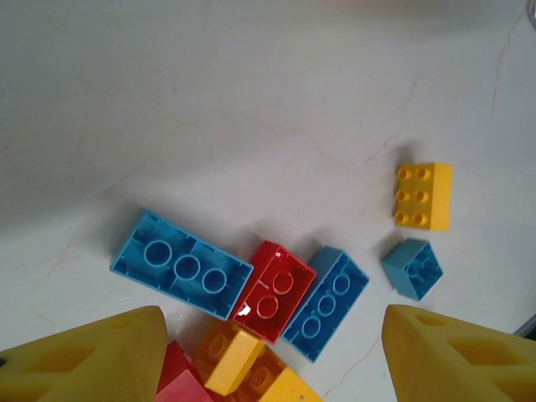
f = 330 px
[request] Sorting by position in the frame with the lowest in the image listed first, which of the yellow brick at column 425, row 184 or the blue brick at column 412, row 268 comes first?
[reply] the blue brick
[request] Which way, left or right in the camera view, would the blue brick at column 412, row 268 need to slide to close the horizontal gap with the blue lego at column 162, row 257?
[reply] left
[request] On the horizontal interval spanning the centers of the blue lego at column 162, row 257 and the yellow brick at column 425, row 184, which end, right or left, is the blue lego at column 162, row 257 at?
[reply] left
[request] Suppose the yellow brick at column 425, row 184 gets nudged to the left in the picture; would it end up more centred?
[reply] yes
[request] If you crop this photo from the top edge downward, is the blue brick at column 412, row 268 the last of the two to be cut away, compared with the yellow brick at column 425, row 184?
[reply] yes
